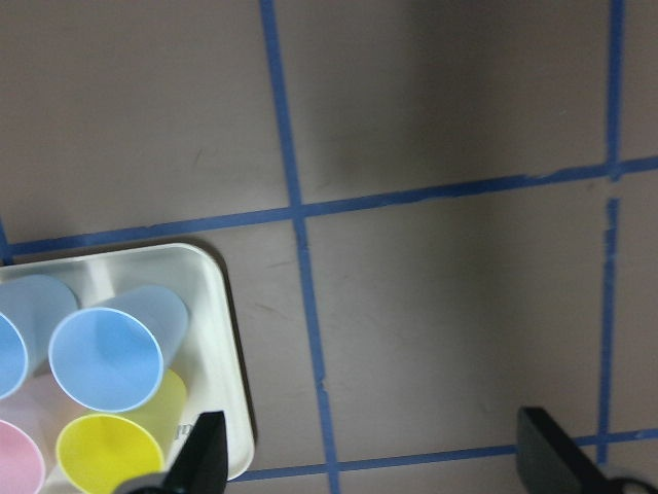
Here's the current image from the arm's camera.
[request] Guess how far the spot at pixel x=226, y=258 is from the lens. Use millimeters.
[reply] 387
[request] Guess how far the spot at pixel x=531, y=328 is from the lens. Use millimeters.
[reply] 397
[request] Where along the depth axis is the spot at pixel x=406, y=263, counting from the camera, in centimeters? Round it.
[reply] 38
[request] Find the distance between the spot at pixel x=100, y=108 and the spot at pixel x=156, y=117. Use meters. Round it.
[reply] 0.04
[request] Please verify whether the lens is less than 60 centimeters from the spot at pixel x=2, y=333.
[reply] yes
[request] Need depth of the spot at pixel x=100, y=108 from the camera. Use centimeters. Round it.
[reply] 36
